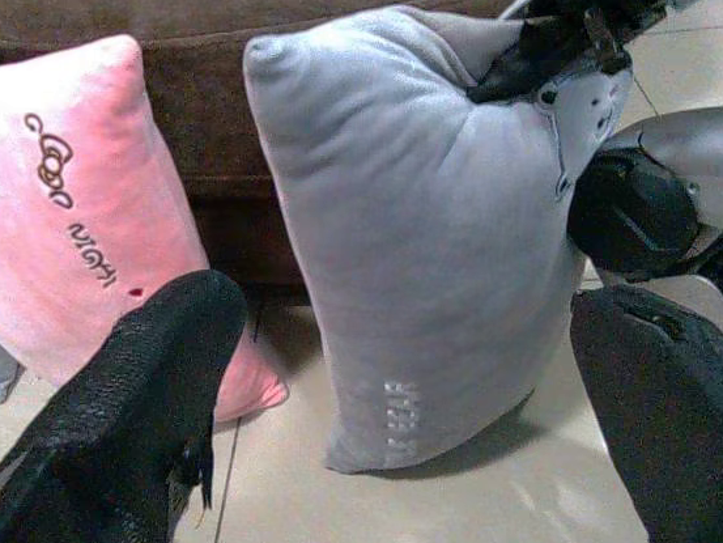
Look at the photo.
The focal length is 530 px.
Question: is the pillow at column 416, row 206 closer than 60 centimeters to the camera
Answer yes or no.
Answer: Yes

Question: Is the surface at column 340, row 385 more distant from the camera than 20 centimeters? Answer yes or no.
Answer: Yes

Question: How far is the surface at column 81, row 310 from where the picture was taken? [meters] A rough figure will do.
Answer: 0.41 meters

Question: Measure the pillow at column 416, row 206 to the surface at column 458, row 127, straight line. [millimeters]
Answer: 45 millimeters

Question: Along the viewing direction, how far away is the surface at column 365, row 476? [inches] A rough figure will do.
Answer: 20 inches

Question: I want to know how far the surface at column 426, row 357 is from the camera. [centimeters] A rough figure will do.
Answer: 36 centimeters

